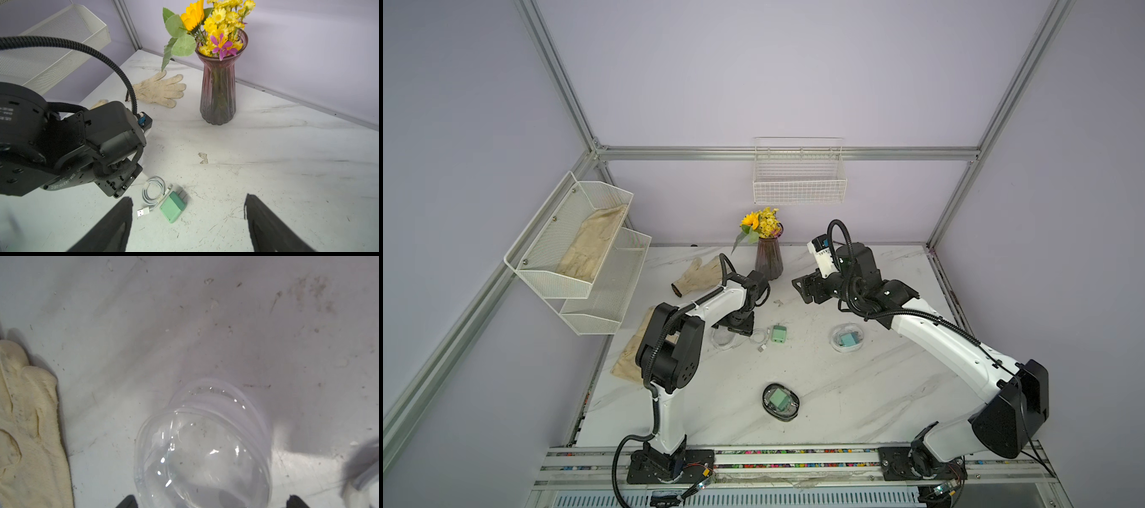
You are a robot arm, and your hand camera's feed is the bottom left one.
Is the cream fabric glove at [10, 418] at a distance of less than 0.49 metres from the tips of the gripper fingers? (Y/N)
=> Y
